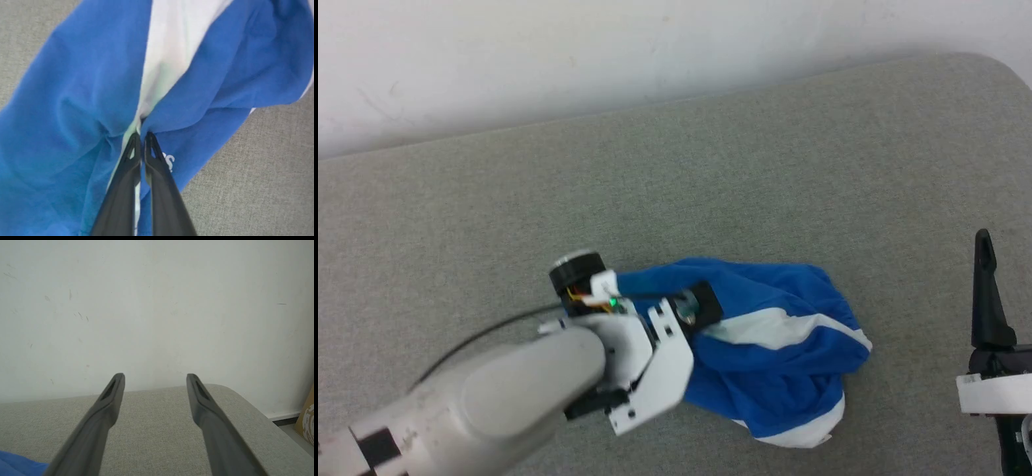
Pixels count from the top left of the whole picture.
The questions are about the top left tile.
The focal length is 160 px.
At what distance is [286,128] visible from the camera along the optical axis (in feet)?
0.455

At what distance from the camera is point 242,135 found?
13.6cm

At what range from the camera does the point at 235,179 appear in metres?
0.133

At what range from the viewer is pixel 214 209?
13.2cm

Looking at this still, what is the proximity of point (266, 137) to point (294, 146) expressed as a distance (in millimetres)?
28

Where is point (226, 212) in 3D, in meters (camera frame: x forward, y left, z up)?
(0.132, -0.056, -0.076)

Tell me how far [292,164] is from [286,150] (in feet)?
0.043

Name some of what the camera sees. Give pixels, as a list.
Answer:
- garment (77, 108)

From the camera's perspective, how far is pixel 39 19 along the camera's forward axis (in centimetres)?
15.3

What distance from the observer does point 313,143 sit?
5.54 inches

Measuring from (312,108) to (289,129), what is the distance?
0.030m

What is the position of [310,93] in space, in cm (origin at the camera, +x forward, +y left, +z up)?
(14.2, -13.7, 2.2)

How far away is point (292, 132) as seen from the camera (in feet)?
0.456

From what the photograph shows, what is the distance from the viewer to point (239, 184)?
13.3cm

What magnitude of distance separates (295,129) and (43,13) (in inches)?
10.48
